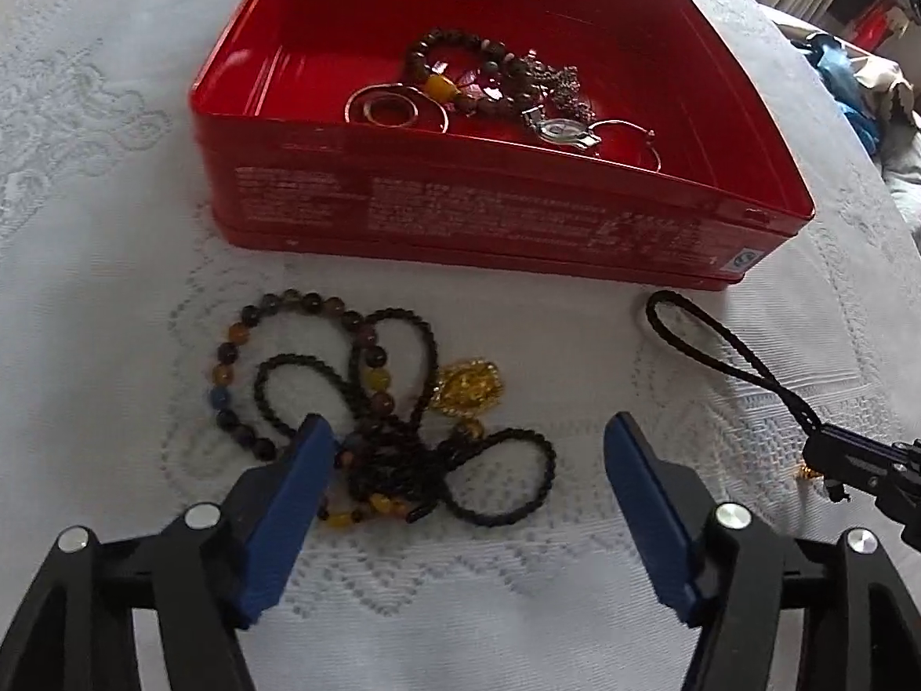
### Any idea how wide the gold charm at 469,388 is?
~2.5 centimeters.

